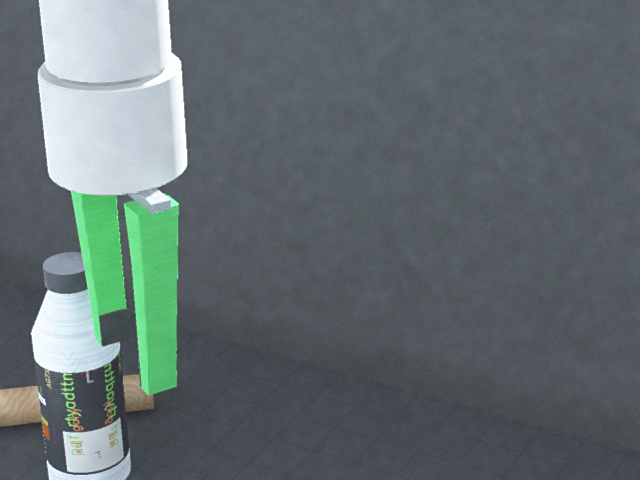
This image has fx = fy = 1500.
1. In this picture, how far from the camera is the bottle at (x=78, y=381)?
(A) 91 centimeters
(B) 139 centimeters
(A) 91 centimeters
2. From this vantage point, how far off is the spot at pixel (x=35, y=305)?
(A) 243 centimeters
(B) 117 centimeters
(B) 117 centimeters
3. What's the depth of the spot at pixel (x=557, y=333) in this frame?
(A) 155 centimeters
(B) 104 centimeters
(B) 104 centimeters
